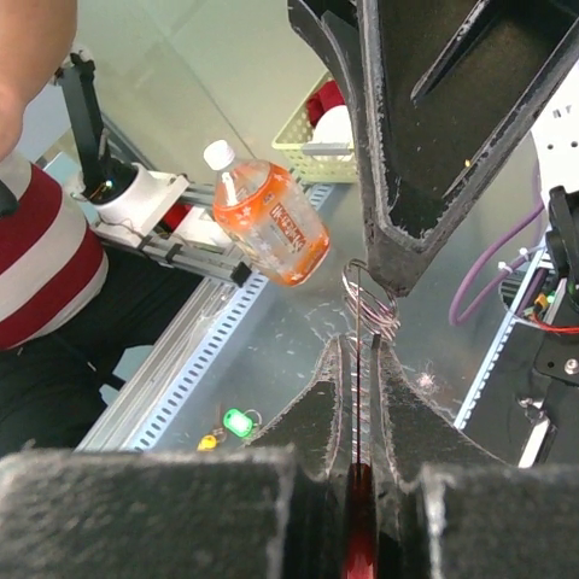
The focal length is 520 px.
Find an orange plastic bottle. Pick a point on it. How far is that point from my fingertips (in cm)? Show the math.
Where the fingertips would meet: pixel (362, 348), depth: about 14.9 cm
Orange plastic bottle: pixel (267, 216), depth: about 59.6 cm
Forward = object depth - fingertip depth = 59.6 - 14.9 = 44.7 cm
Right of the fingertips: about -11.4 cm
Down from the fingertips: about -10.1 cm
Straight-line distance = sqrt(forward^2 + right^2 + down^2) = sqrt(44.7^2 + (-11.4)^2 + (-10.1)^2) = 47.2 cm
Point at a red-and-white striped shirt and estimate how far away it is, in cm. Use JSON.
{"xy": [4, 274], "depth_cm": 78.0}
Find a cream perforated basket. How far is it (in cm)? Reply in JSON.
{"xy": [323, 162], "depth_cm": 74.5}
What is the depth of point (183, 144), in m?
1.758
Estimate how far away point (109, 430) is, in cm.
67.5
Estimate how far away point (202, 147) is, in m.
1.718
